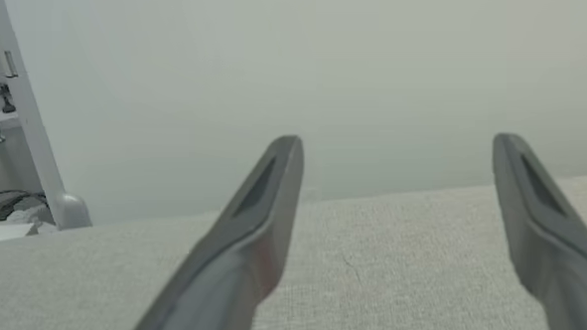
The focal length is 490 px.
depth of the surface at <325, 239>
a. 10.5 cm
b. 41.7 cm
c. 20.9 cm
b
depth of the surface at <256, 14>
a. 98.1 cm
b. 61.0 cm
b
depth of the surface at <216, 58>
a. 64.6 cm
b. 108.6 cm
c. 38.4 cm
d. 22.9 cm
a
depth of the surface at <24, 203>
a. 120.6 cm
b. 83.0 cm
a
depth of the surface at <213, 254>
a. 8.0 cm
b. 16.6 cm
a
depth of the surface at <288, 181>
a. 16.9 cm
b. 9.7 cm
b
